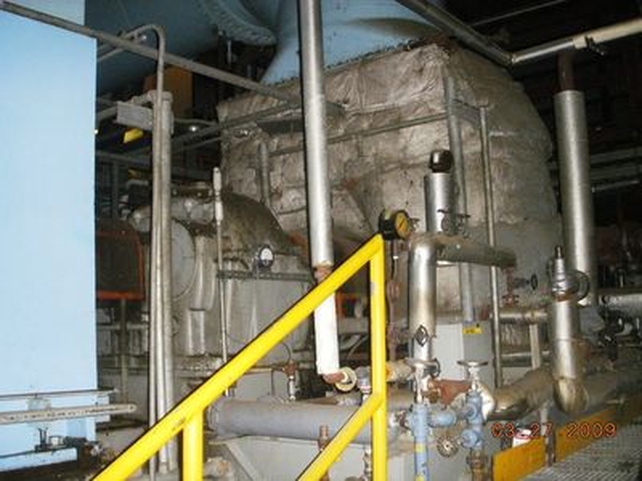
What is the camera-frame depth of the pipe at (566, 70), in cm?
431.3
